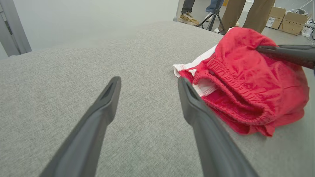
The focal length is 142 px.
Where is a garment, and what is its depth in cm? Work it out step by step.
Pixel: (246, 89)
Endpoints: (214, 48), (292, 122)
Apparent size = √((292 − 214)² + (122 − 48)²) = 108 px
Physical size ≈ 14.6 cm
Depth = focal length × physical size ÷ apparent size = 142 × 14.6 ÷ 108 = 19.2 cm
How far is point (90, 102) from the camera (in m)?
0.176
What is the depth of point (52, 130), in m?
0.142
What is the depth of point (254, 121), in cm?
16.0
